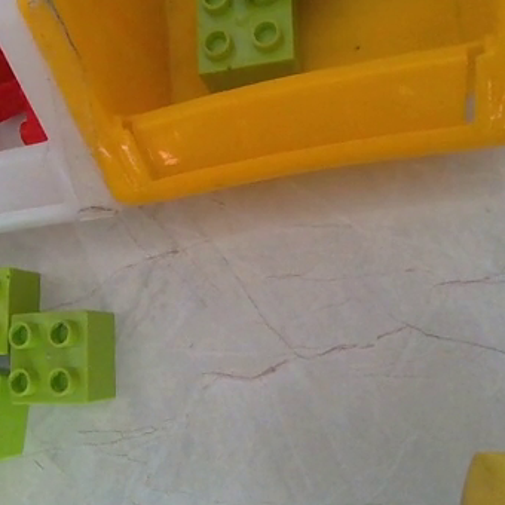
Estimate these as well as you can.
Suppose the picture is rotated 270 degrees counterclockwise. Is the green legos at (63, 355) then in the top or bottom half?
Top
Which side edge, right or left, could the green legos at (63, 355) reach only after the longer sideways trip?
Right
